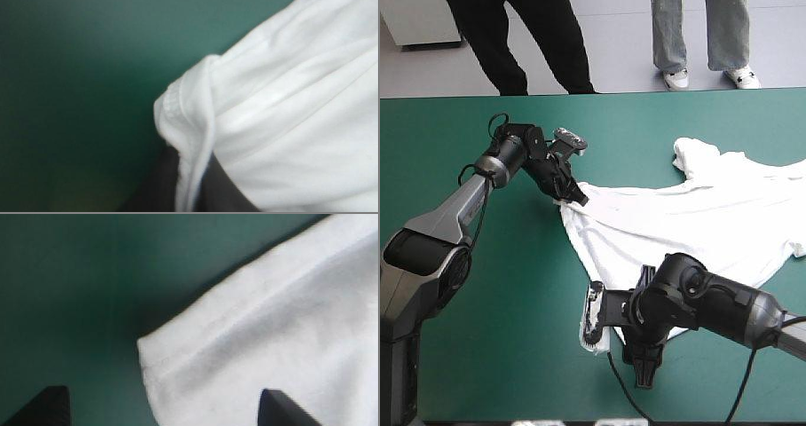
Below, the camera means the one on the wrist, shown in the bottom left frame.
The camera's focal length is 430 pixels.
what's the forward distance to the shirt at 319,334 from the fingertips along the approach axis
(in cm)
Approx. 6.4 centimetres
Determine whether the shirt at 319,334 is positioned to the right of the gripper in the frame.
Yes
